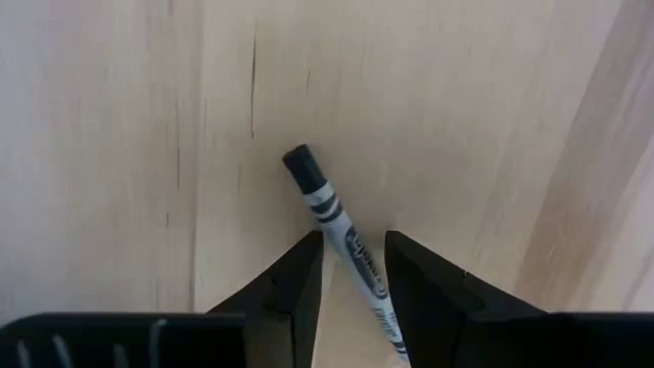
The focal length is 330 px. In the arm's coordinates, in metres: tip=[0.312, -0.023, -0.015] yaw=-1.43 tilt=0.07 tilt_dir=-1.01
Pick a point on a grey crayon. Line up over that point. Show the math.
Grey crayon: pixel (342, 237)
Spot straight below the gripper: (358, 242)
Gap right in the image ~ -0.006 m
Gap up in the image ~ 0.007 m
Image right, in the arm's axes = (cos(yaw), sin(yaw)) = (cos(-1.43), sin(-1.43)) = (0.140, -0.990)
Image up, in the arm's axes = (-sin(yaw), cos(yaw)) = (0.990, 0.140)
Move = gap right * image right + gap up * image up = -0.006 * (0.140, -0.990) + 0.007 * (0.990, 0.140) = (0.006, 0.007) m
Goal = tip + move = (0.312, -0.023) + (0.006, 0.007) = (0.318, -0.016) m
Distance to move = sqrt(0.006**2 + 0.007**2) = 0.009 m
Lined up to begin with (within 0.02 m)? 0.009 < 0.02, so yes
